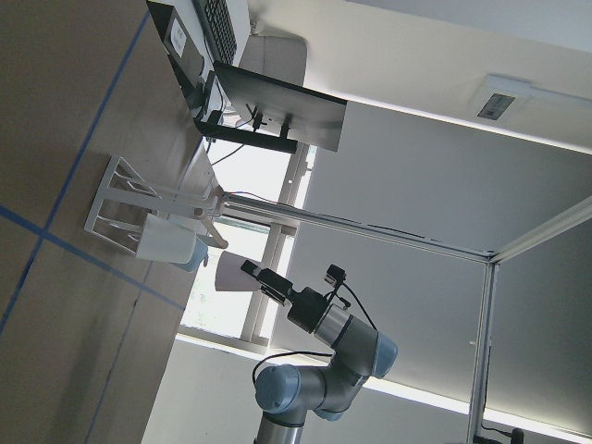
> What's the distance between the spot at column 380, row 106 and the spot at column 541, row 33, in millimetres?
1083 millimetres
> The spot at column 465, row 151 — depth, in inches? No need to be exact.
The spot at column 465, row 151 sits about 114 inches away.
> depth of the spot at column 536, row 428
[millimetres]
Depth: 2377 millimetres.
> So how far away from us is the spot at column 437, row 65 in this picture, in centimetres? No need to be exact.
Roughly 243 centimetres from the viewpoint.
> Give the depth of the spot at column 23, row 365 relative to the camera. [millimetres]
The depth is 597 millimetres.
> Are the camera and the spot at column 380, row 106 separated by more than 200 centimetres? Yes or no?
Yes
